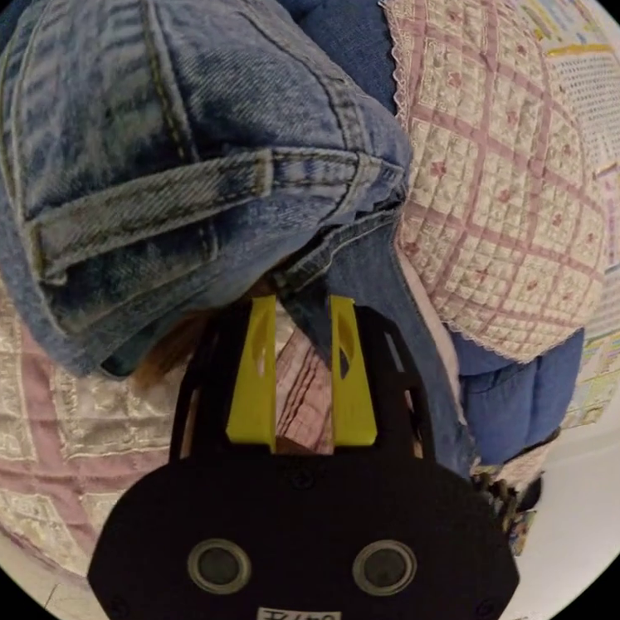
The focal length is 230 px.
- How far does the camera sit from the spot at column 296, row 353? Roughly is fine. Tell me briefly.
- About 0.34 m.
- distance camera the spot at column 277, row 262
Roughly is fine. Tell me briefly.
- About 0.30 m from the camera.
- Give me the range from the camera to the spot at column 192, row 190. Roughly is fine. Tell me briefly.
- It's roughly 0.08 m from the lens.
